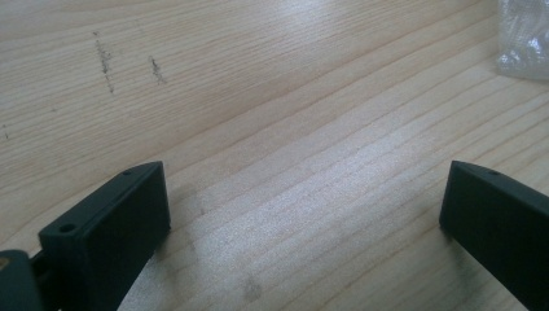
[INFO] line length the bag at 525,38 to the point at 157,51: 16 cm
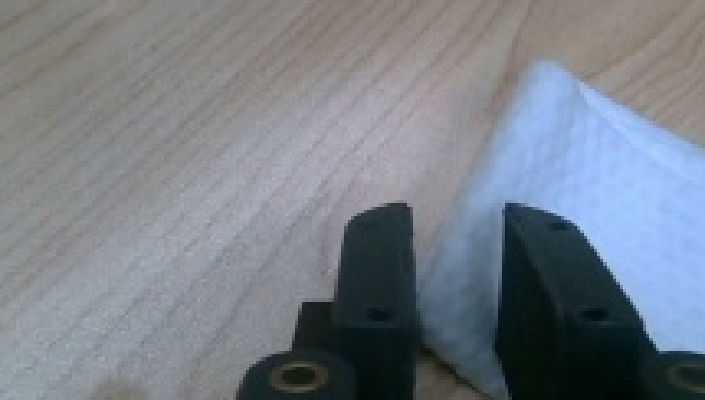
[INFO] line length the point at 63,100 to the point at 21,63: 1 cm
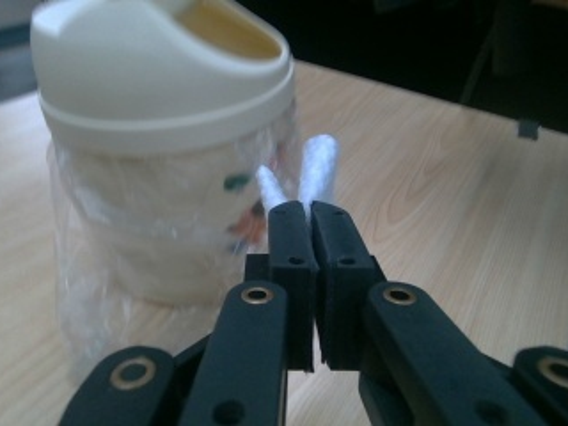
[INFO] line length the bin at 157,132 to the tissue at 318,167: 7 cm
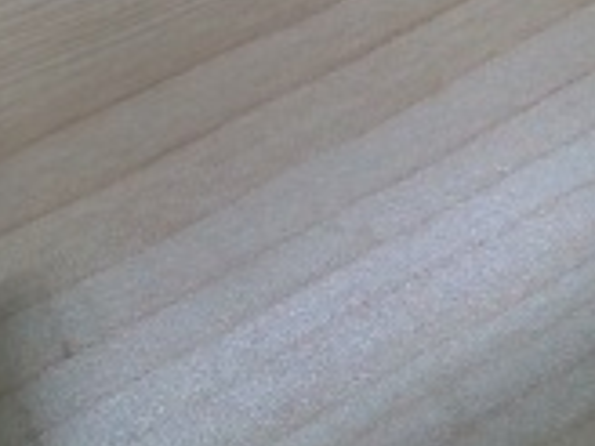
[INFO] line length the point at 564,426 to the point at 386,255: 3 cm
